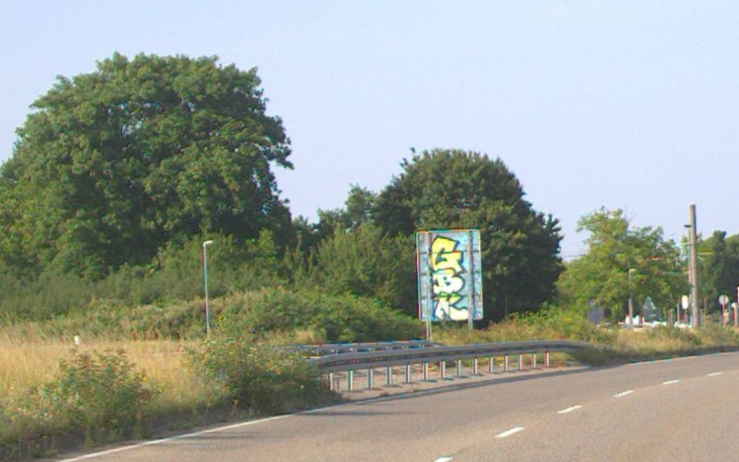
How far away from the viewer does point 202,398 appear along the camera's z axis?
138 ft

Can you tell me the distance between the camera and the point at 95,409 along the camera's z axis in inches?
1407

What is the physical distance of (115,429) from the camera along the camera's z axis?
36052 mm

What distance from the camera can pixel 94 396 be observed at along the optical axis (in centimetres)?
3589
